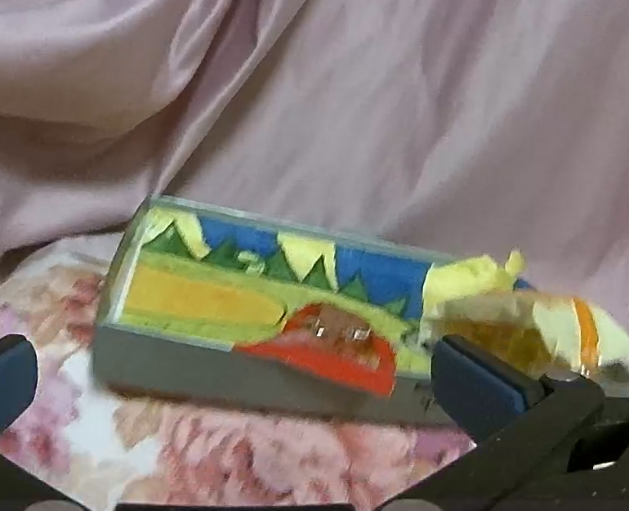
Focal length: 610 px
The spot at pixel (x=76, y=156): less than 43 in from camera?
Yes

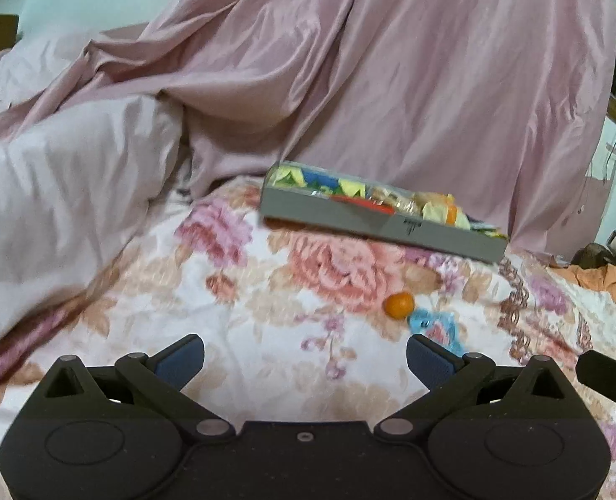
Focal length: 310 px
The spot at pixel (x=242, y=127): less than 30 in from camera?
Yes

